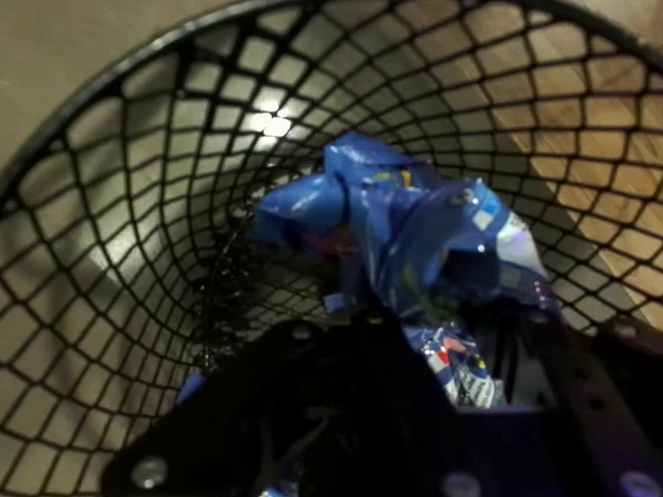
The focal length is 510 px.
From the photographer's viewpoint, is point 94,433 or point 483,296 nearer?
point 483,296

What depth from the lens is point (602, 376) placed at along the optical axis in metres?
0.096

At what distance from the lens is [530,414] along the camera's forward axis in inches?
3.76

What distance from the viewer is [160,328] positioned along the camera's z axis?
0.192 metres

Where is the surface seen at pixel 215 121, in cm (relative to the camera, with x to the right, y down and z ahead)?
(-4.2, -4.7, 18.7)

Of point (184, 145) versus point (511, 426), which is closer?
point (511, 426)

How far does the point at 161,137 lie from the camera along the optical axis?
18.7 centimetres

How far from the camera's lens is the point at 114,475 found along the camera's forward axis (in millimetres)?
79

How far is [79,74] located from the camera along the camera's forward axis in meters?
0.181

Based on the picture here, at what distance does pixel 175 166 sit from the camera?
18.8 cm

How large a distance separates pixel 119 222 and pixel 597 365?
0.161 meters

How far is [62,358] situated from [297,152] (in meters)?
0.117

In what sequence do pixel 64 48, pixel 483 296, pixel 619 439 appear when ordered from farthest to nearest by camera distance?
pixel 64 48 > pixel 483 296 > pixel 619 439

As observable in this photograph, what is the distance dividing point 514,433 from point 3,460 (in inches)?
7.65

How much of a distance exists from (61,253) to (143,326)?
4.0cm

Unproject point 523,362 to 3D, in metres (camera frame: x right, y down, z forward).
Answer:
(0.046, 0.027, 0.121)

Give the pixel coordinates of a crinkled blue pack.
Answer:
(391,227)

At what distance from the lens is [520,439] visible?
8.9 centimetres
